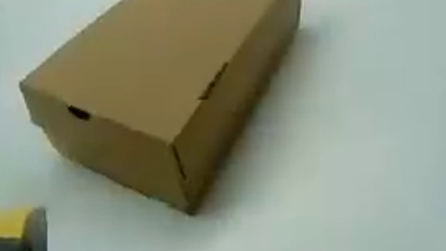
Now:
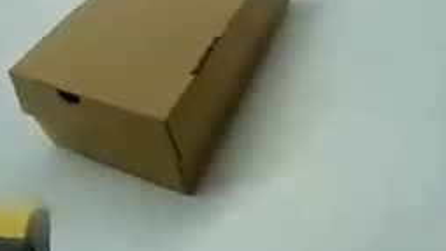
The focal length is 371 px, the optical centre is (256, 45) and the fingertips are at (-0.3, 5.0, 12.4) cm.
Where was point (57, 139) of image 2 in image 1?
[63, 151]
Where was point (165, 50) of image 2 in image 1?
[176, 71]
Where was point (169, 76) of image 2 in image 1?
[178, 98]
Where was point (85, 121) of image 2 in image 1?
[92, 136]
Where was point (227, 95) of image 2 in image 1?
[233, 118]
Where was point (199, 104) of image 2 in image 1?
[205, 128]
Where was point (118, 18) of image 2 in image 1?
[130, 38]
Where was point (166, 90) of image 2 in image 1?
[174, 113]
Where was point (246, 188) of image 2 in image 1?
[249, 210]
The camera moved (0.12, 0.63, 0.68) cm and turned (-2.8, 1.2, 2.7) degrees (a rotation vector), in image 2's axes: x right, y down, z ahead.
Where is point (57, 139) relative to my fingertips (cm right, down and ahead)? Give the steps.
In image 1: (63, 151)
Lens distortion: too large to triangulate
Depth by eye ≈ 28.5 cm
Right of the camera ≈ -17.5 cm
Down from the camera ≈ 8.2 cm
Offset = (right, down, depth) - fingertips = (-17.5, 8.2, 28.5) - (-0.3, 5.0, 12.4) = (-17.2, 3.2, 16.1) cm
Would the fingertips close on that exact spot? no
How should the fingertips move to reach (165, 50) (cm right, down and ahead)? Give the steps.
In image 1: (176, 71)
Lens distortion: small
Corrected for the turn = (176, 71) rotated by (2.8, -1.2, -2.7) degrees = (169, 57)
Parallax in y = 57 - 50 = 7 px, too small to triangulate
Depth by eye ≈ 25.4 cm
Right of the camera = (x - centre x) · depth / focal length = (165 - 256) · 25.4 / 371 = -6.2 cm
Down from the camera = (y - centre y) · depth / focal length = (50 - 45) · 25.4 / 371 = 0.3 cm
Offset = (right, down, depth) - fingertips = (-6.2, 0.3, 25.4) - (-0.3, 5.0, 12.4) = (-5.9, -4.7, 13.0) cm
Would the fingertips close on that exact spot? no
